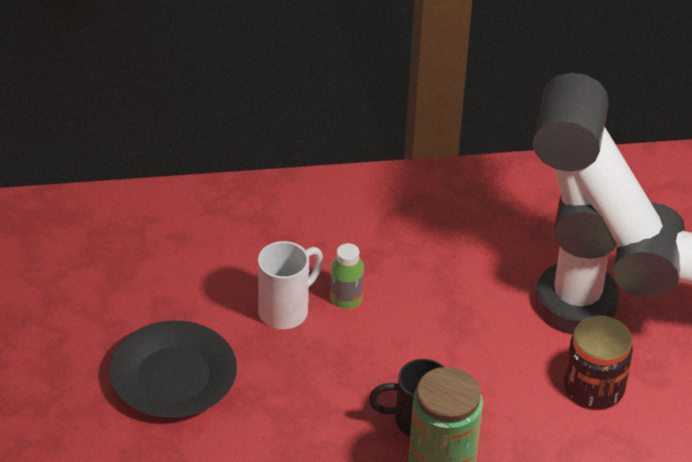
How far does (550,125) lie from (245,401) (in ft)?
1.815

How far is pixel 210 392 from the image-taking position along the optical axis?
2.892 meters

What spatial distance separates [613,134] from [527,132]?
0.598ft

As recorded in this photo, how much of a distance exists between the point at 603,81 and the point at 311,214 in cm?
173.3

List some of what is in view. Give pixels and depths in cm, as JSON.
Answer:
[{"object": "jar", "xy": [445, 417], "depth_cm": 269.9}]

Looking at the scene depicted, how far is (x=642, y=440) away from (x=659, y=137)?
1831 millimetres

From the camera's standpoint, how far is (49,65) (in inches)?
185.84

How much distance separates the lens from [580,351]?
2844 mm

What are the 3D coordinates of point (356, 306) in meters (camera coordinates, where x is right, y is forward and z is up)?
(0.015, 3.020, -0.105)

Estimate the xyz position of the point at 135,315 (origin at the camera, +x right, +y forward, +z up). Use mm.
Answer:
(-289, 2997, -117)

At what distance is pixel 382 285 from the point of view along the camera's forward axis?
3049 millimetres

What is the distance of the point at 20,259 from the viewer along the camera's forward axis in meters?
3.064

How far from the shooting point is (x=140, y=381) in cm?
291.0

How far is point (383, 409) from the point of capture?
9.382 feet

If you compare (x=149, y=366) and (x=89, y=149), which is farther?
(x=89, y=149)

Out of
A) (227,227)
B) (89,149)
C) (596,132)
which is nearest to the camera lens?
(596,132)

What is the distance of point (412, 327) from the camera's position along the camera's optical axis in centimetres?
299.6

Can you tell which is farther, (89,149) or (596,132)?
(89,149)
